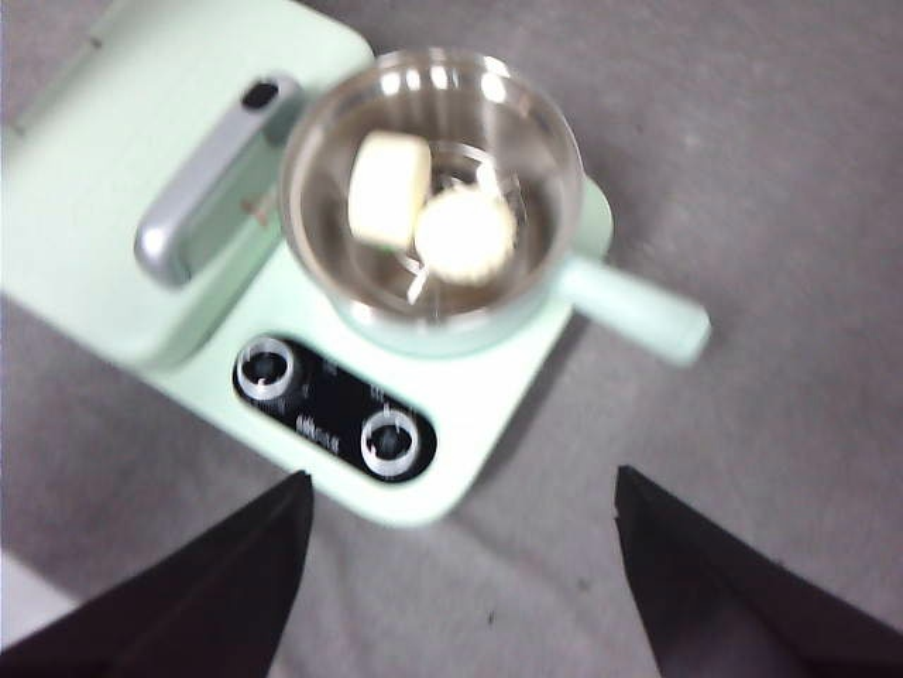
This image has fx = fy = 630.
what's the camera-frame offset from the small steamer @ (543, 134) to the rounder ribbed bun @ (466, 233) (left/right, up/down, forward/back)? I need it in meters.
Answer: Left 0.038 meters, down 0.045 meters, forward 0.019 meters.
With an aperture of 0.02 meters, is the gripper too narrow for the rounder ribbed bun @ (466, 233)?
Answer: Yes.
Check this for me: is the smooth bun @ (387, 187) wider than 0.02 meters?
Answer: Yes.
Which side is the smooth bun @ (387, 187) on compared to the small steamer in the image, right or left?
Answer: Left.
